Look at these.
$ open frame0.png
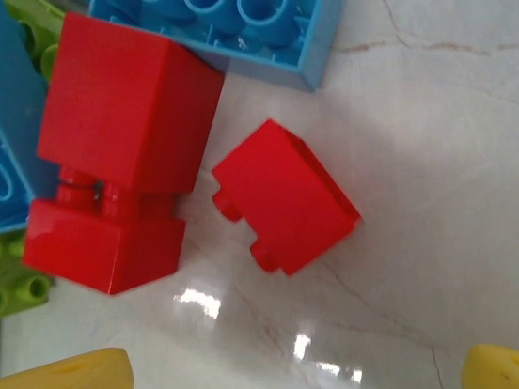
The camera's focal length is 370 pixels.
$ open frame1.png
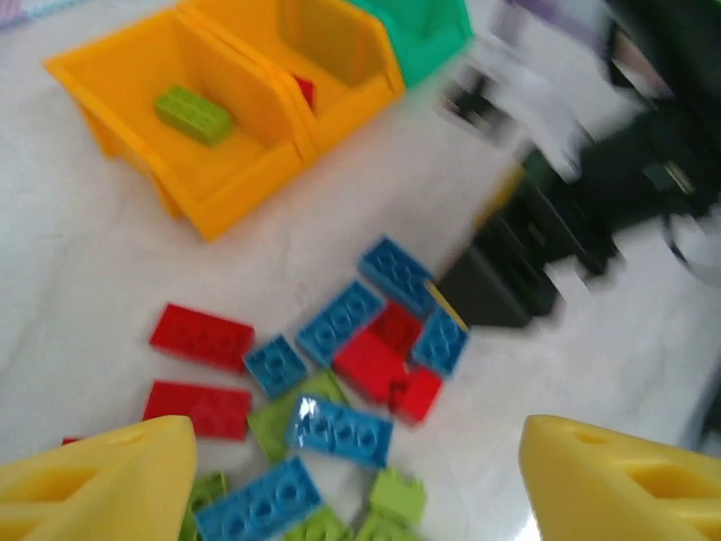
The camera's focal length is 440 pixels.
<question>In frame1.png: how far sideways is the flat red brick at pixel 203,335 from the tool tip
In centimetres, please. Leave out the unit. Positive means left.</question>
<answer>10.3</answer>
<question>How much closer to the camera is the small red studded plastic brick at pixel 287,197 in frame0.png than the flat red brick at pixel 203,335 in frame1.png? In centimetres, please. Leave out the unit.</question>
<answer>21.9</answer>
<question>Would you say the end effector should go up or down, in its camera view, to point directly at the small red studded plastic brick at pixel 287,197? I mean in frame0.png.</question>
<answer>up</answer>
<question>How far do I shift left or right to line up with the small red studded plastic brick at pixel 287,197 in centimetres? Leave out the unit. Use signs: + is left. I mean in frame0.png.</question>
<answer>0.2</answer>
